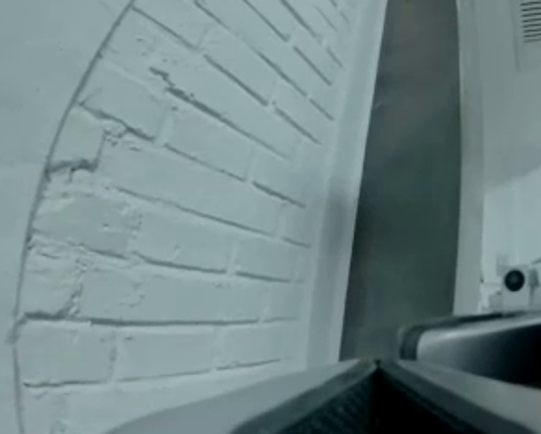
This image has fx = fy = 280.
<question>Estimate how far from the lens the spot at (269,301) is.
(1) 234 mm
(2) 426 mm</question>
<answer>(2)</answer>
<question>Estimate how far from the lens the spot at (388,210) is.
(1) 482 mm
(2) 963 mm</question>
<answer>(1)</answer>
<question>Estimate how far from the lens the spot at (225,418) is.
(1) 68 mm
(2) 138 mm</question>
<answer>(1)</answer>
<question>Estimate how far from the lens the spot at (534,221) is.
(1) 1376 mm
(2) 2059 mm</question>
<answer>(2)</answer>
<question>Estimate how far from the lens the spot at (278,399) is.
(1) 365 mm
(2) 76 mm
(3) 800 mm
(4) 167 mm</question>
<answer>(2)</answer>
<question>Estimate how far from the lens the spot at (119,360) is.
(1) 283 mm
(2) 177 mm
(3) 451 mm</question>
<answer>(1)</answer>
